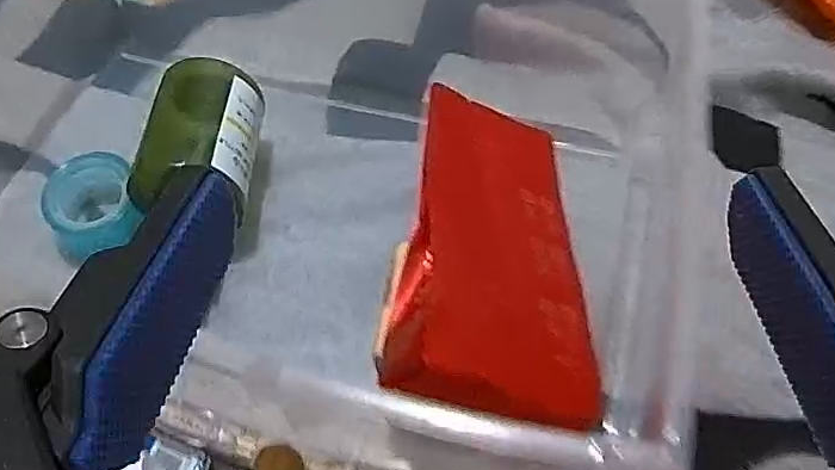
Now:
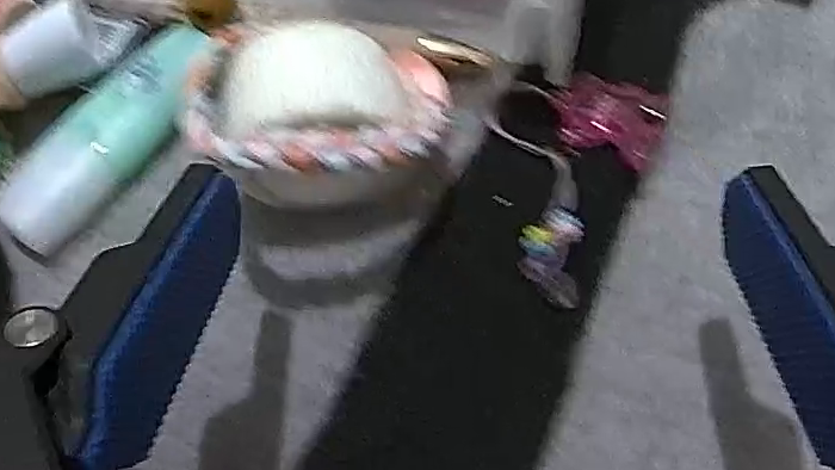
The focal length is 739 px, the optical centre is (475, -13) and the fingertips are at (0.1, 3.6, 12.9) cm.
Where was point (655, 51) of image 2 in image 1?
out of view
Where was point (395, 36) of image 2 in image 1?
out of view
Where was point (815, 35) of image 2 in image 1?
out of view
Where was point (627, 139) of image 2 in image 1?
out of view
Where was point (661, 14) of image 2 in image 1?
[708, 466]
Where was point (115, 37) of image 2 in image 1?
out of view
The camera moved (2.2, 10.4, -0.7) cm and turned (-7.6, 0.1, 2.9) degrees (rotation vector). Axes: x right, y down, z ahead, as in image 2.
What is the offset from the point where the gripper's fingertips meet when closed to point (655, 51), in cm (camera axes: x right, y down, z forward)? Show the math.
Same point in image 1: out of view, so can't triangulate
Depth by eye ≈ 18.4 cm
Right of the camera = (x - centre x) · depth / focal length = (655 - 475) · 18.4 / 739 = 4.5 cm
Down from the camera = (y - centre y) · depth / focal length = (51 - (-13)) · 18.4 / 739 = 1.6 cm
Offset = (right, down, depth) - fingertips = (4.5, 1.6, 18.4) - (0.1, 3.6, 12.9) = (4.4, -2.0, 5.5) cm
Between the fingers? no
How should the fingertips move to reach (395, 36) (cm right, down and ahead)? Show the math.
Same point in image 1: out of view, so can't triangulate
Depth by eye ≈ 18.4 cm
Right of the camera = (x - centre x) · depth / focal length = (395 - 475) · 18.4 / 739 = -2.0 cm
Down from the camera = (y - centre y) · depth / focal length = (36 - (-13)) · 18.4 / 739 = 1.2 cm
Offset = (right, down, depth) - fingertips = (-2.0, 1.2, 18.4) - (0.1, 3.6, 12.9) = (-2.1, -2.4, 5.5) cm
Between the fingers? no
